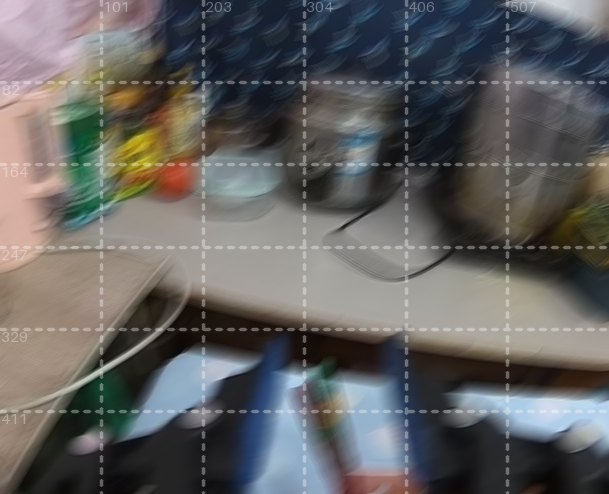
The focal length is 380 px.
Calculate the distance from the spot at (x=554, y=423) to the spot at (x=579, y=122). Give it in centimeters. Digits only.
47.7

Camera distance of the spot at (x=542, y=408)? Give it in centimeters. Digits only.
41.7

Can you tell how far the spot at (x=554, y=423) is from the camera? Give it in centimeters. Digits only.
39.3

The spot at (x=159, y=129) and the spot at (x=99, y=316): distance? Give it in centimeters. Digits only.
55.2

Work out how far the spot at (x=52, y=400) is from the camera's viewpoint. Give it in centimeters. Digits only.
29.9

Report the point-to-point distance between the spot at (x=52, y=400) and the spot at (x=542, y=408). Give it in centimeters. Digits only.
60.2

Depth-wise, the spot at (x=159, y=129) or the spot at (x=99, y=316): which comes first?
spot at (x=99, y=316)

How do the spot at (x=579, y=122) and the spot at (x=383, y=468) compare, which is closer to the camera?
spot at (x=383, y=468)

